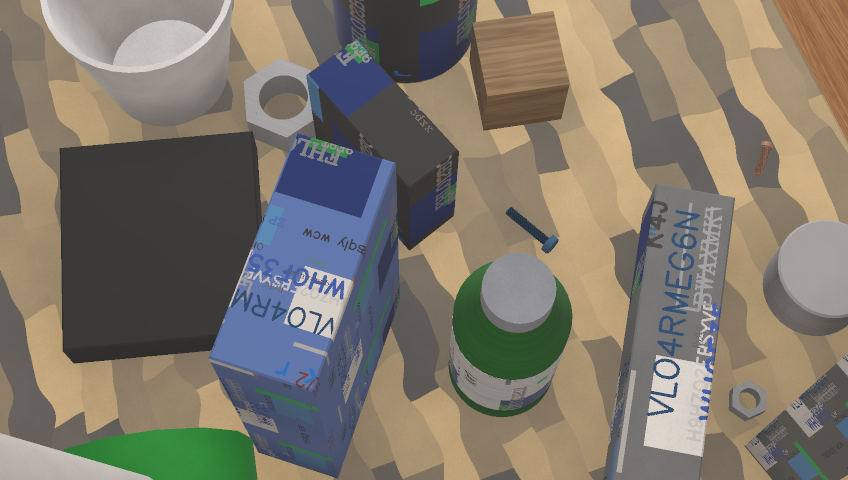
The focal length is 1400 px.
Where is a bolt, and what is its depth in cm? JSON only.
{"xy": [533, 230], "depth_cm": 69.7}
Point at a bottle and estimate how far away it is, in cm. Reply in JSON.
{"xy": [508, 335], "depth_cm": 57.6}
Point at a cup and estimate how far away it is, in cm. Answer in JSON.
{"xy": [149, 43], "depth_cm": 73.3}
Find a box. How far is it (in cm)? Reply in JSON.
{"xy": [388, 133], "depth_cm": 63.1}
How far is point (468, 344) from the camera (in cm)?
59.2
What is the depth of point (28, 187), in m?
0.71
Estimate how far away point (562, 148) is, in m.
0.72
